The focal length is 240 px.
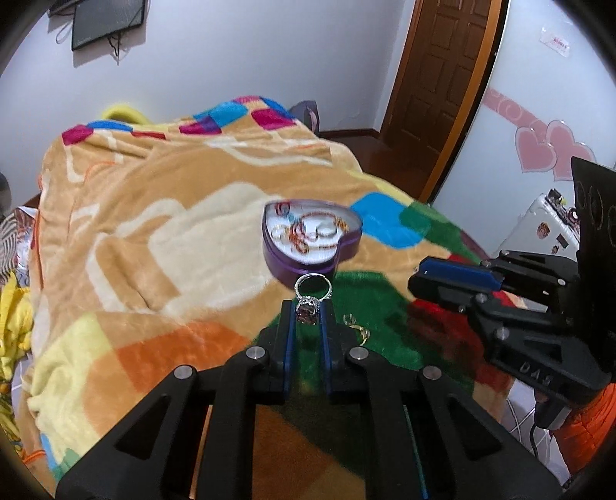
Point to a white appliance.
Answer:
(547, 227)

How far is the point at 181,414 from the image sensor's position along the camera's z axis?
1.88 inches

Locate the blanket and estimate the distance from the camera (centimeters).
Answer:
(154, 231), 22.6 centimeters

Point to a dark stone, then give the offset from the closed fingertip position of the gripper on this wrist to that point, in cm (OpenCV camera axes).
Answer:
[307, 313], offset (0.0, -0.1, -1.2)

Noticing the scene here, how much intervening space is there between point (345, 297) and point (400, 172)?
1751mm

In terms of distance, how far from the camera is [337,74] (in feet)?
4.614

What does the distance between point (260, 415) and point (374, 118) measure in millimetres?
2367

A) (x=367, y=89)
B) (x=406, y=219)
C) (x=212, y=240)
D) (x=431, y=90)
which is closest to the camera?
(x=212, y=240)

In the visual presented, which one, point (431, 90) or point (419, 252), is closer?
point (419, 252)

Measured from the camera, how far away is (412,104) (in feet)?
5.176

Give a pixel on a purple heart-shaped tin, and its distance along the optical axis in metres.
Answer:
(312,240), 0.225 metres

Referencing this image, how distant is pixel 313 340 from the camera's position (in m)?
0.172

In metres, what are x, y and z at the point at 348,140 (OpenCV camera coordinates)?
(0.351, -0.936, 1.906)

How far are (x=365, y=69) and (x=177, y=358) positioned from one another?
2105 millimetres

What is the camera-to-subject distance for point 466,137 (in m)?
0.871

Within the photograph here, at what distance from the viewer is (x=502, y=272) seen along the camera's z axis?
0.126 m

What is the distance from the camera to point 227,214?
0.867 feet

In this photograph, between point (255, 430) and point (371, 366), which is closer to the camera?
point (371, 366)

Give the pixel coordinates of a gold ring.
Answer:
(365, 334)

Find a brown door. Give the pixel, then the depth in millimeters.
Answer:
(435, 77), 1277 millimeters

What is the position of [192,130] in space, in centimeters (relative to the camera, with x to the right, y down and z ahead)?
(-33.8, -34.4, 57.0)

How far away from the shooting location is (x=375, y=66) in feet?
4.870

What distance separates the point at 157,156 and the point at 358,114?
6.485 feet
